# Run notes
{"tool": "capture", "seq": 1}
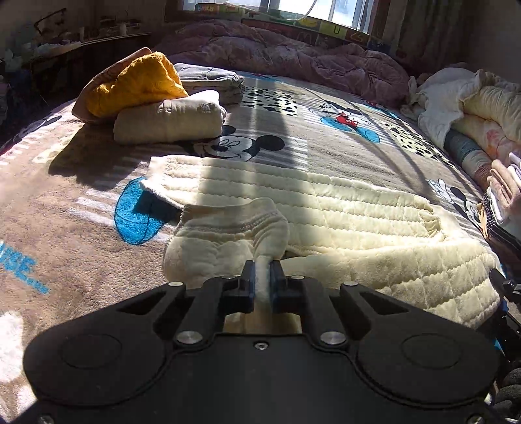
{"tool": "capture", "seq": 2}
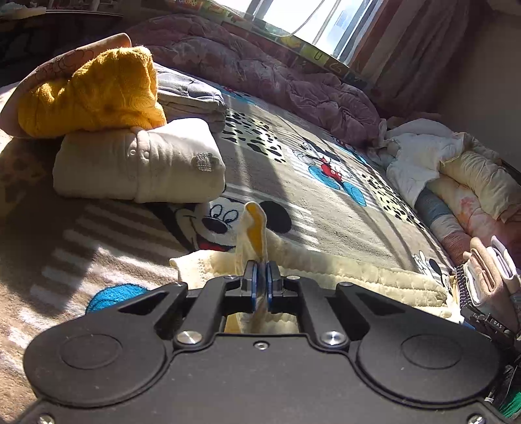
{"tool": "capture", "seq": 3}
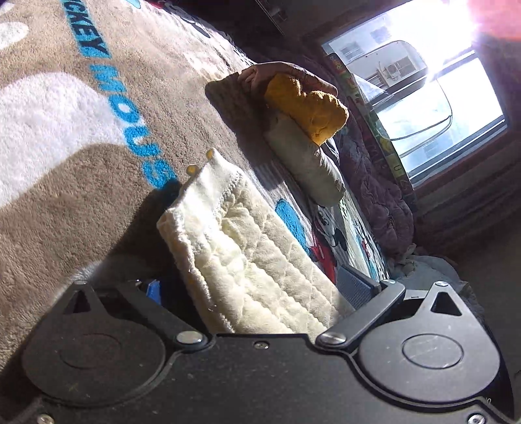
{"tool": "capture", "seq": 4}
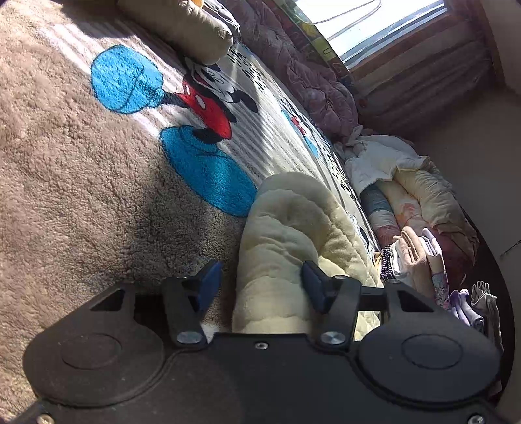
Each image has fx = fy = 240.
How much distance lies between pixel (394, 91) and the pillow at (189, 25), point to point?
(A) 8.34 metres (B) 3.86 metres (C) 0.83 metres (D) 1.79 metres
D
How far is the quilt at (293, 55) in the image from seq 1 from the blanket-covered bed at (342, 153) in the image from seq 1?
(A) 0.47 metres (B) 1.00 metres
B
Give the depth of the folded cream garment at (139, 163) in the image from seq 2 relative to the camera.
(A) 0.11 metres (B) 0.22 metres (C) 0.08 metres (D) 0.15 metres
B
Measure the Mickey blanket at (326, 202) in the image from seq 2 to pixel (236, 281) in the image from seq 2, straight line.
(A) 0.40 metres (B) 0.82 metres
A
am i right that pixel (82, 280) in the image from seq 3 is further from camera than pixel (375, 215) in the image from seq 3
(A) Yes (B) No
B
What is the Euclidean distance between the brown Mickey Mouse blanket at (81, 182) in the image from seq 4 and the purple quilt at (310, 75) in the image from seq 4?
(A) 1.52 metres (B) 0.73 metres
A
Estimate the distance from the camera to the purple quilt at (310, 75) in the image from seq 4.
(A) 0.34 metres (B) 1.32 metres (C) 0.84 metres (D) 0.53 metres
B
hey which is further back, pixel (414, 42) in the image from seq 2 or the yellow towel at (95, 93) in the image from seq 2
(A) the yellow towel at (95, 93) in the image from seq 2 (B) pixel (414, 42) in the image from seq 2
B
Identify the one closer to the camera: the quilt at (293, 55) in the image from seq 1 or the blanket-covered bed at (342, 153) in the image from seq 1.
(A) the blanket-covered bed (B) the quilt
A
